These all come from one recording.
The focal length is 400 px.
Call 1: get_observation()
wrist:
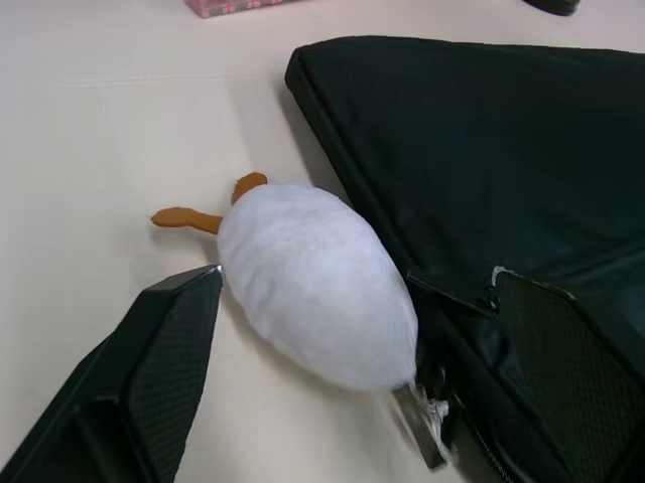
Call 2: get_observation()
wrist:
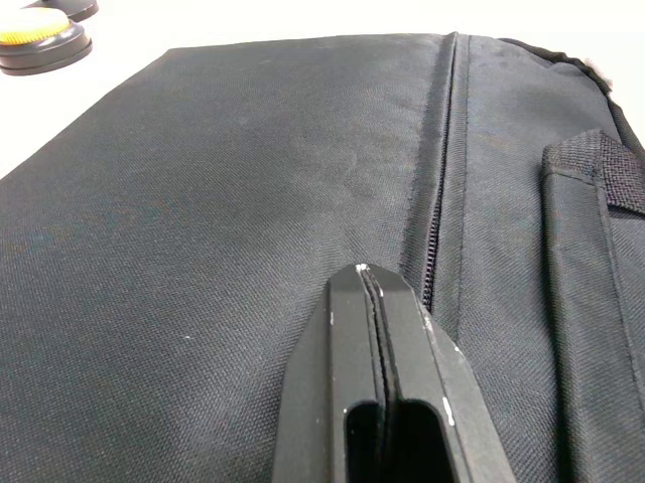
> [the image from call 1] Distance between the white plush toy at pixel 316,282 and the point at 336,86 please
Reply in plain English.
As the crow flies, the white plush toy at pixel 316,282 to the point at 336,86 is 13.7 centimetres.
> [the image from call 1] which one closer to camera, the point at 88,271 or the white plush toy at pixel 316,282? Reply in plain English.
Looking at the point at 88,271 and the white plush toy at pixel 316,282, the camera sits closer to the white plush toy at pixel 316,282.
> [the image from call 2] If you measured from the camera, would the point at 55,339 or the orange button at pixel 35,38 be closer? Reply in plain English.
The point at 55,339 and the orange button at pixel 35,38 differ in depth, and the closer of them is the point at 55,339.
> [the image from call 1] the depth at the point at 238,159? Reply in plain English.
Looking through the camera, the point at 238,159 is about 20.9 centimetres away.
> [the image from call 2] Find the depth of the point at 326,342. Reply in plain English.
The camera depth at the point at 326,342 is 6.6 centimetres.
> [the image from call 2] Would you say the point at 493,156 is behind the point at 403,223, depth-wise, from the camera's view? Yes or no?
yes
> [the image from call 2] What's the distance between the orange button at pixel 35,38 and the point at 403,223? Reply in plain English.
The orange button at pixel 35,38 and the point at 403,223 are 38.5 centimetres apart.
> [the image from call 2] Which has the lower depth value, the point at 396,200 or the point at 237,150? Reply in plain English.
In the depth comparison of the point at 396,200 and the point at 237,150, the closer one is the point at 396,200.
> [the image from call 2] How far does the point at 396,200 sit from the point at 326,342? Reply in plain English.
The Euclidean distance from the point at 326,342 to the point at 396,200 measures 7.0 centimetres.
